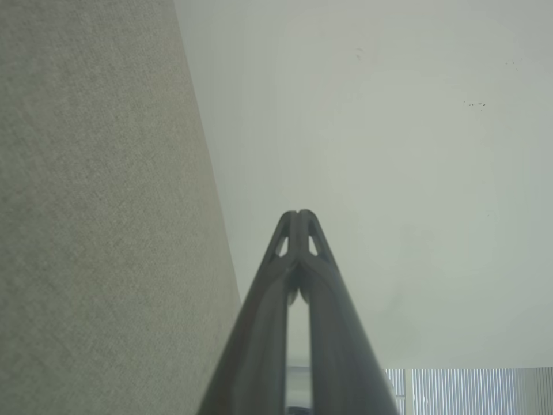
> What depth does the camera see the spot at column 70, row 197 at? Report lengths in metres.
Approx. 0.165 m
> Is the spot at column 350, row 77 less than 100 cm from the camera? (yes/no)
Yes
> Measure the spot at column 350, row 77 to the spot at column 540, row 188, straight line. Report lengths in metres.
Approx. 0.483 m
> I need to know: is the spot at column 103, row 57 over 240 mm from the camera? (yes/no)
No
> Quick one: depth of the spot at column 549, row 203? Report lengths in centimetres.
Approx. 55.0 cm
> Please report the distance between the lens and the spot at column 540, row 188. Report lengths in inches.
Approx. 21.2 in
